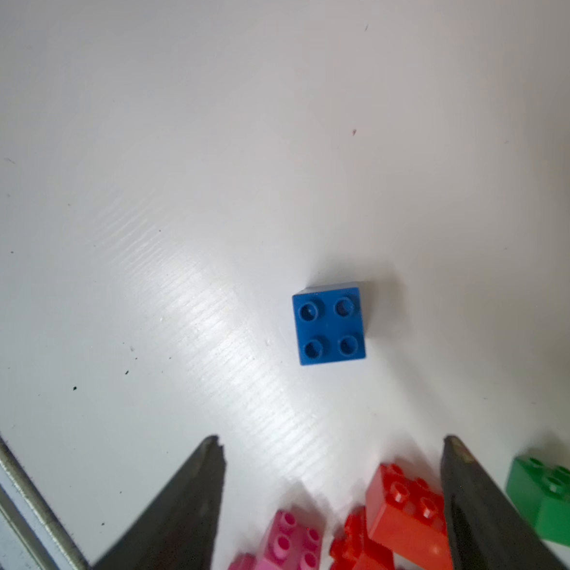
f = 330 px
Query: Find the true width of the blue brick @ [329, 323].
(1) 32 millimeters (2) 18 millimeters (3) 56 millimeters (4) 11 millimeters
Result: 1
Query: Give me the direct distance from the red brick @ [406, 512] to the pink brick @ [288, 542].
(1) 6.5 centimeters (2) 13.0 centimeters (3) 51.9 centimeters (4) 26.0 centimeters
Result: 1
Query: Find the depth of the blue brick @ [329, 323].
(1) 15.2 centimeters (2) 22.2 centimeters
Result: 1
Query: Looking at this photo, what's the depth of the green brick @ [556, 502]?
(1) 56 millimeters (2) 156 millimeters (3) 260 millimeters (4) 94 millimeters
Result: 2
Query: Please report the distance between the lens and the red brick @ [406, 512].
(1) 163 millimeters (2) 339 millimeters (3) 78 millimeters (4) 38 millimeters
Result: 1
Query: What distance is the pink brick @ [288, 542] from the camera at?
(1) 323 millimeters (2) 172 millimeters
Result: 2
